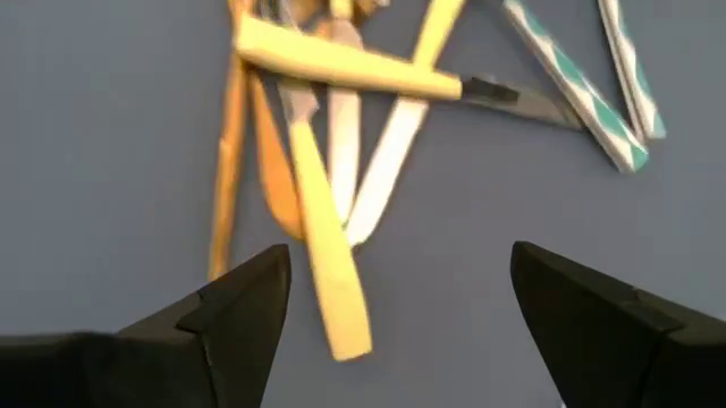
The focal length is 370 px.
Prompt: An instruction says 'move ___ from the green-and-white handle near (626, 151) to reach the pale yellow handle near (342, 299)' in the camera's view. Which word would make it wrong, left or right? Return JSON.
Response: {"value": "right"}

Prompt: Sweeping across the picture rightward, which of the pale yellow handle near (342, 299) or the green-and-white handle near (626, 151) gets touched last? Return JSON.
Response: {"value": "the green-and-white handle"}

Prompt: Suppose the image is rotated 180 degrees. Which of the pale yellow handle near (342, 299) or the green-and-white handle near (626, 151) would end up nearer the bottom edge? Return JSON.
Response: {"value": "the green-and-white handle"}

